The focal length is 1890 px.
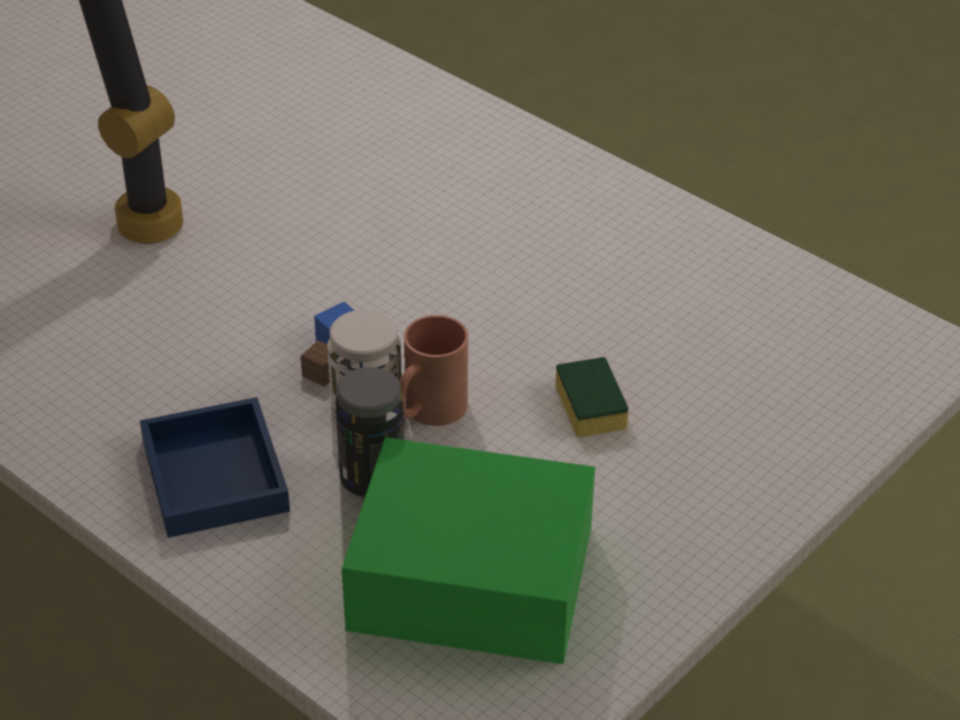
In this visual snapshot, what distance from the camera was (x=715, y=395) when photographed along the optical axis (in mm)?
2067

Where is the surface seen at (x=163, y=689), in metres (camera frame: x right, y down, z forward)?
(-0.425, 0.443, 2.541)

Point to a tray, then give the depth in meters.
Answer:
[214, 467], 1.974 meters

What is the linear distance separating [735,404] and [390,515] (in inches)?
17.87

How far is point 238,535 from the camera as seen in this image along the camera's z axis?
6.251ft

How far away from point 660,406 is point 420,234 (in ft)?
1.328

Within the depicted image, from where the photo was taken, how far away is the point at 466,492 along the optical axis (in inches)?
71.94

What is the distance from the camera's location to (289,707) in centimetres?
252.0

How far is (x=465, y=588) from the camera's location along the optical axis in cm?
173.8

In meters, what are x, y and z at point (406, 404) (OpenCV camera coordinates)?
(-0.079, 0.048, 2.039)

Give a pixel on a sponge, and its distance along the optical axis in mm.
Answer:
[591,397], 2016 mm

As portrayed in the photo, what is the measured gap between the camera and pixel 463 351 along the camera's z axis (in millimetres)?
1979

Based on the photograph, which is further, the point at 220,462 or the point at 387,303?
the point at 387,303

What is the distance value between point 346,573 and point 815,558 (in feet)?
3.774

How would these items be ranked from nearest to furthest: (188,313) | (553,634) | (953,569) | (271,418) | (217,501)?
1. (553,634)
2. (217,501)
3. (271,418)
4. (188,313)
5. (953,569)

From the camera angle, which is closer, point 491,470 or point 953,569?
point 491,470

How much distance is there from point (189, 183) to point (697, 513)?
2.668 feet

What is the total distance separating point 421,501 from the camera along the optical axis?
1.818 metres

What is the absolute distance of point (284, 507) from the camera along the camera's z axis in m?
1.924
